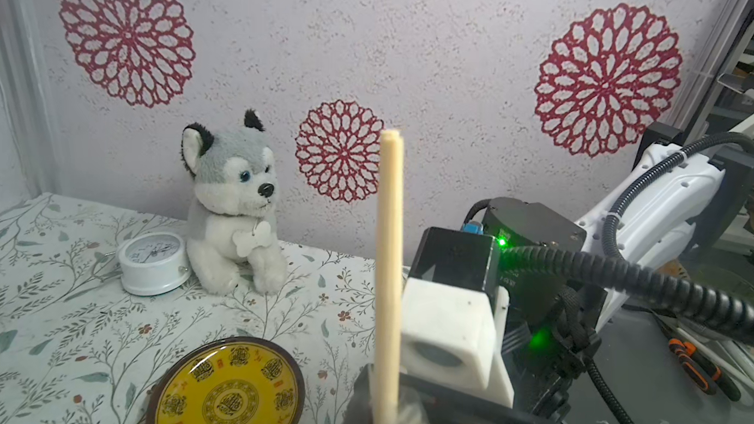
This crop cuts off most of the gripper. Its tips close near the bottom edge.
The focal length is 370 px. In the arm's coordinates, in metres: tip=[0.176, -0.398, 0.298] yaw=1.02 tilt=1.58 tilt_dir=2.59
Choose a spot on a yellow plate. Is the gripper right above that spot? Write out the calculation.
Yellow plate: pixel (224, 407)
Spot straight below the gripper: below the picture
Gap right in the picture ≈ -0.133 m
Gap up in the picture ≈ 0.200 m
Picture right, in the arm's axes = (cos(yaw), sin(yaw)) = (cos(1.02), sin(1.02)) = (0.523, 0.852)
Picture up, in the arm's axes = (-sin(yaw), cos(yaw)) = (-0.852, 0.523)
Move = gap right × picture right + gap up × picture up = -0.133 × (0.523, 0.852) + 0.200 × (-0.852, 0.523) = (-0.240, -0.009) m
Target = tip + move = (0.176, -0.398) + (-0.240, -0.009) = (-0.064, -0.407) m
Distance to move = √((-0.240)² + (-0.009)²) = 0.240 m
Lined up (within 0.02 m)? 0.240 ≥ 0.02, so no
